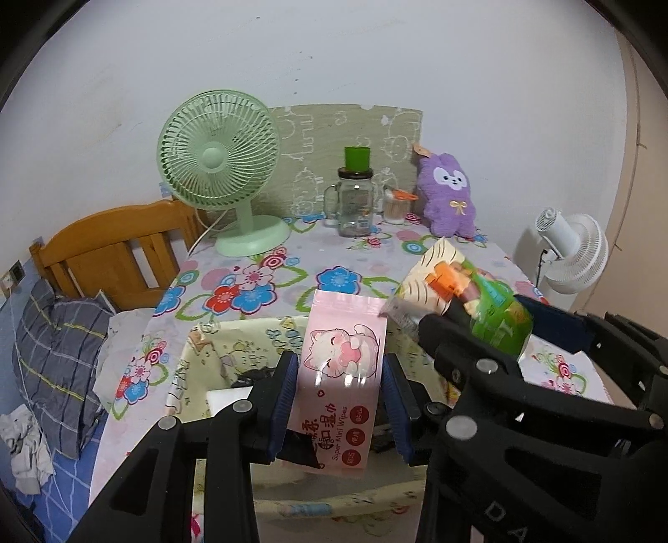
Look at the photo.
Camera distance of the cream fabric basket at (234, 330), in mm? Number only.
206
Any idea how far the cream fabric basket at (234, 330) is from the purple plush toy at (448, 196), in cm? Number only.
51.0
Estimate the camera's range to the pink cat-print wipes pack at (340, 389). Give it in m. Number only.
0.110
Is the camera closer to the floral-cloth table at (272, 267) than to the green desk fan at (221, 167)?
No
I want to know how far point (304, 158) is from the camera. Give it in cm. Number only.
54.3
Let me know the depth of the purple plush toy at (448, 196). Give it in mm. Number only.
503
